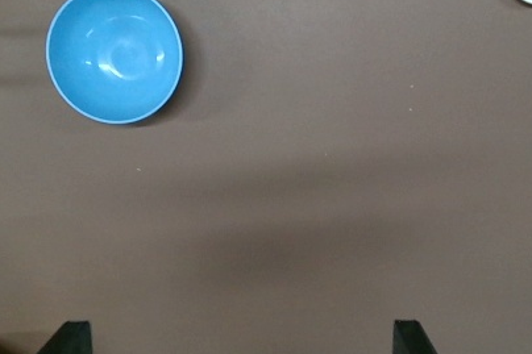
the blue bowl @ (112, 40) less than 60 centimetres from the end effector fingertips
=> Yes
